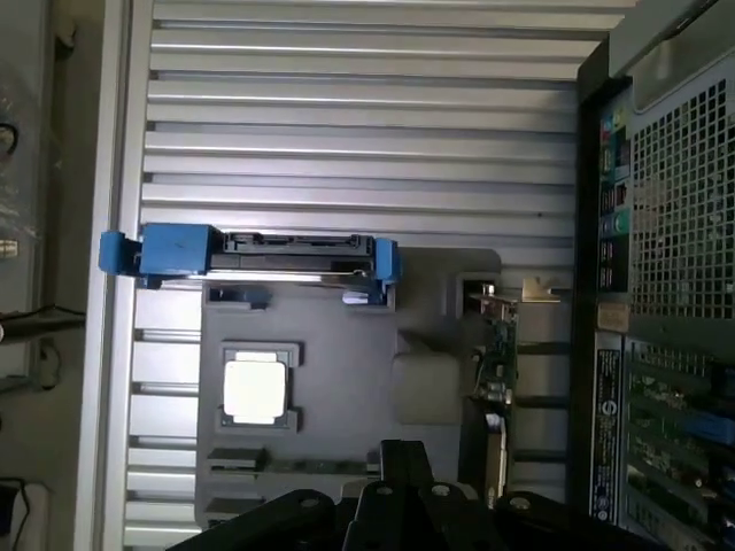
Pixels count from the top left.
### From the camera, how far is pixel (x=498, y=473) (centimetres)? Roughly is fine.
Approximately 25 cm

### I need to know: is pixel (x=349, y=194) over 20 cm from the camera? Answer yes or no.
Yes

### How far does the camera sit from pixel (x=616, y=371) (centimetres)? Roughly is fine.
Approximately 31 cm

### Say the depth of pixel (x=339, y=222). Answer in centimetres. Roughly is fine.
Approximately 34 cm

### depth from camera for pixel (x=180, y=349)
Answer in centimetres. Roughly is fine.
Approximately 34 cm

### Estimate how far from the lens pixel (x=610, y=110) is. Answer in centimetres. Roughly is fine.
Approximately 30 cm

